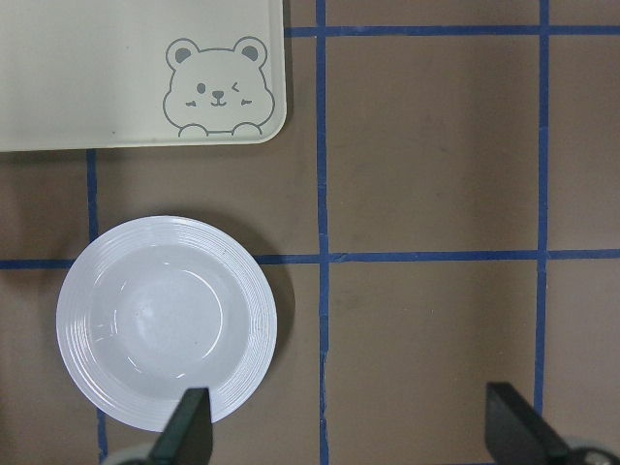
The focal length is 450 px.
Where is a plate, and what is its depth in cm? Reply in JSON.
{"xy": [167, 334], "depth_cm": 48.5}
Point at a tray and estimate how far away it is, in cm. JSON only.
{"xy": [97, 77], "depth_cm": 46.9}
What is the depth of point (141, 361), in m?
0.481
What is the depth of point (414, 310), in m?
0.494
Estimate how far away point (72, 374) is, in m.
0.462
